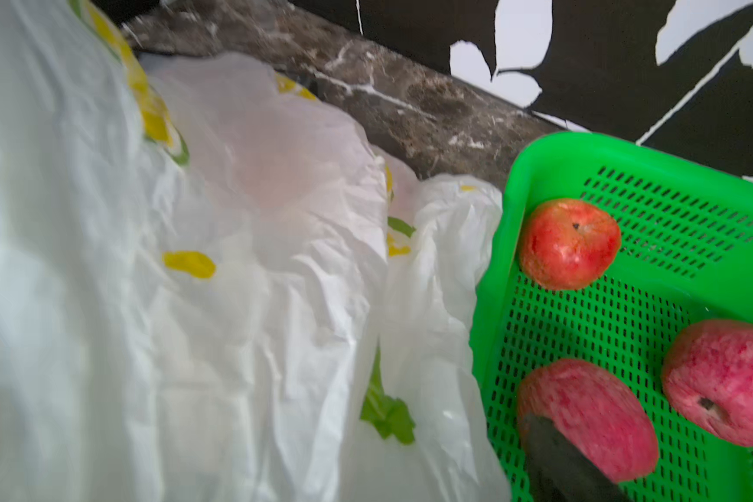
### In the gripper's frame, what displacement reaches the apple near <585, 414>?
Right 10.4 centimeters, then down 5.6 centimeters, then forward 5.3 centimeters.

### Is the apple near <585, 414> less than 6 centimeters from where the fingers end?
No.

